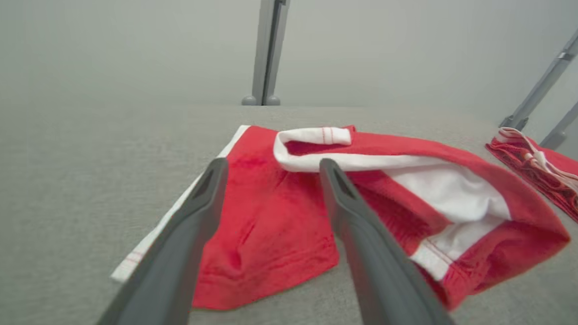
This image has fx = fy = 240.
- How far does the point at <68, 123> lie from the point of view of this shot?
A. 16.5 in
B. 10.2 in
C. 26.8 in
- B
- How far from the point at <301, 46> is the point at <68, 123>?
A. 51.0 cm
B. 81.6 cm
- A
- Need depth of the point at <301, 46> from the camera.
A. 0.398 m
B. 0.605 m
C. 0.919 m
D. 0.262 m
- B
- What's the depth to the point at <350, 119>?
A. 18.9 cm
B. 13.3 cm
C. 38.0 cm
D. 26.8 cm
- C
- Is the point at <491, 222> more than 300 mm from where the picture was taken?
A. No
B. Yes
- A
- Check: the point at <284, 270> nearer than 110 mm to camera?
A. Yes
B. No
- B
